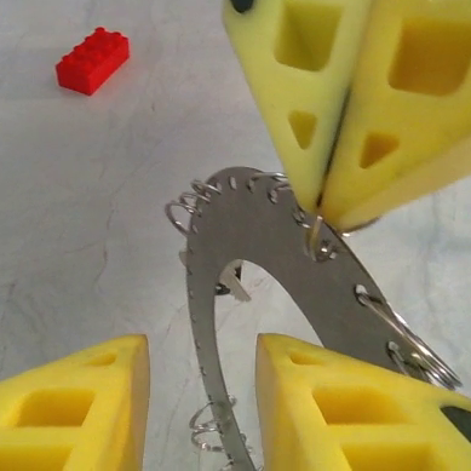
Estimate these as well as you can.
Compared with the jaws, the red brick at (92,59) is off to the left.
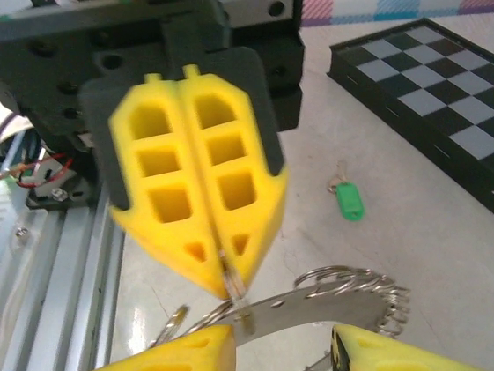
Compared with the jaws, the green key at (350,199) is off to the right.
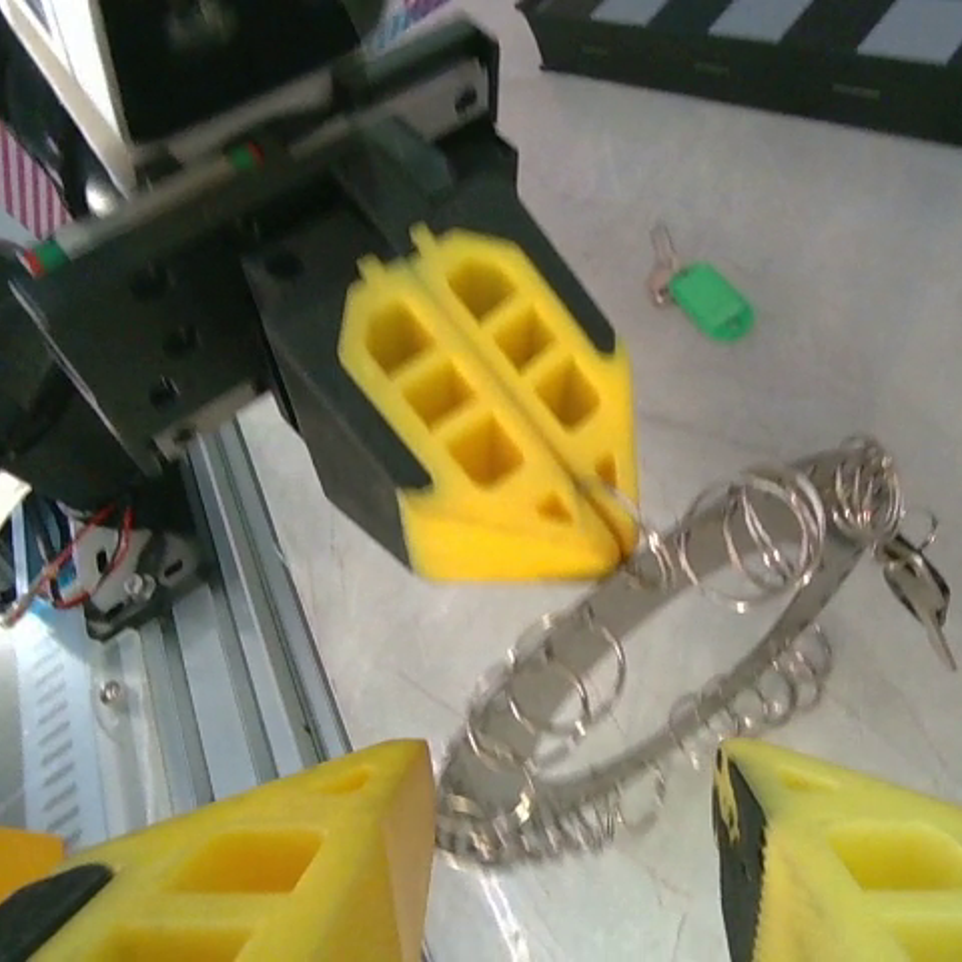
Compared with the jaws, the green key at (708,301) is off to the right.
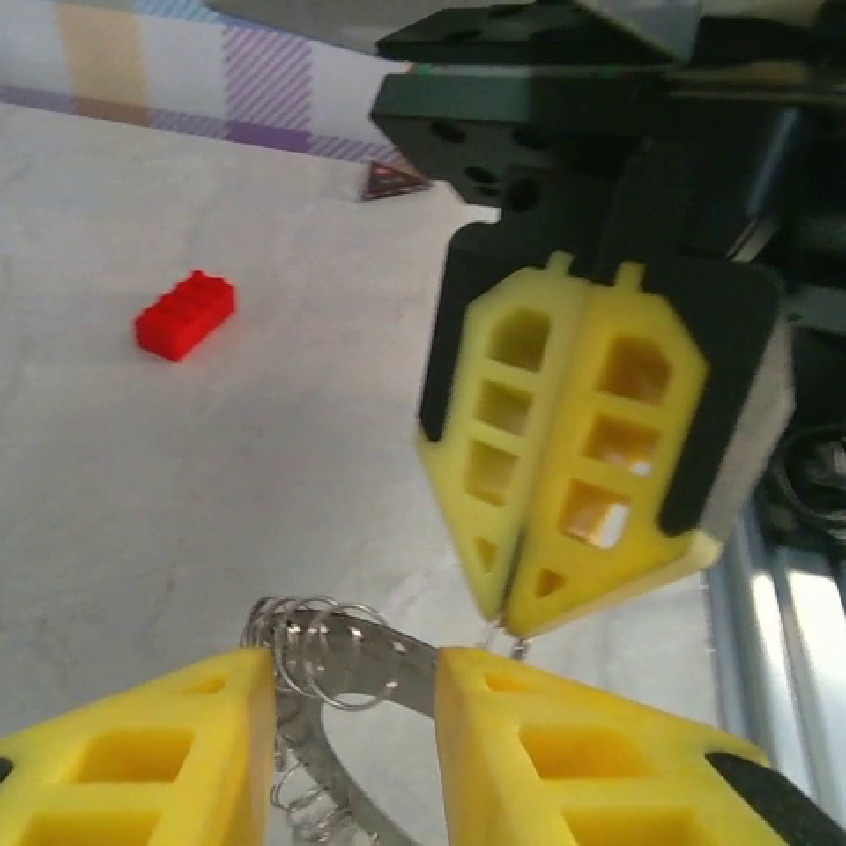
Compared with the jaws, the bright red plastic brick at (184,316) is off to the left.
